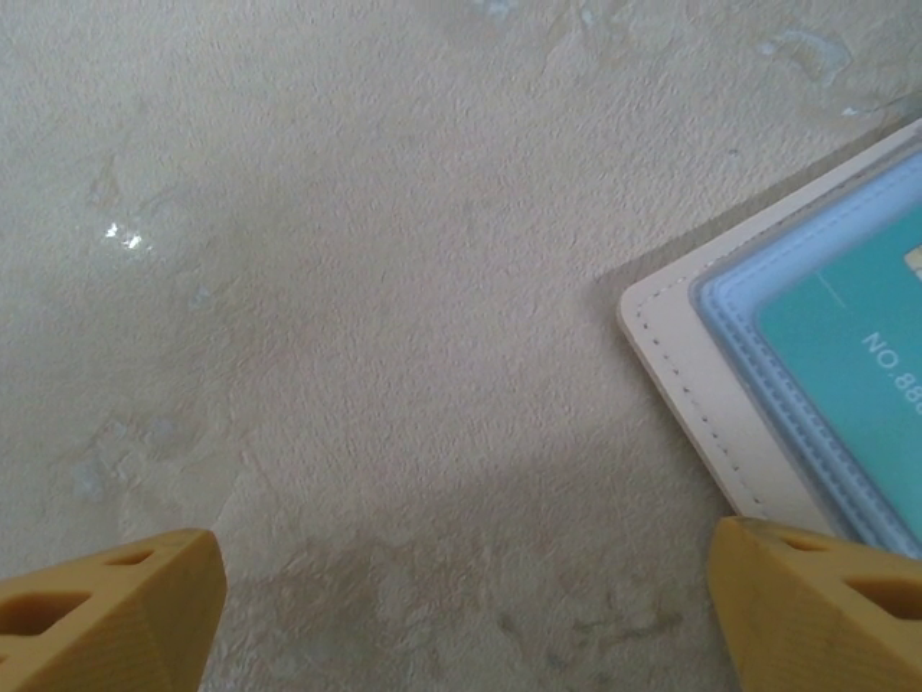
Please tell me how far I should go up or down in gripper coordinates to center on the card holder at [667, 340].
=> Up 2.8 centimetres.
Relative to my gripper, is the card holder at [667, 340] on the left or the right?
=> Right.
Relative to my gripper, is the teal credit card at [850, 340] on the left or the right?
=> Right.
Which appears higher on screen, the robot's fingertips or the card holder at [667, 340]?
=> The card holder at [667, 340].
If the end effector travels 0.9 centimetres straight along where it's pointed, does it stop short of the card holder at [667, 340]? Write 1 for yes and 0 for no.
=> 1
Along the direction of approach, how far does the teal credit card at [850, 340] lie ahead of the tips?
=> Approx. 0.8 centimetres.
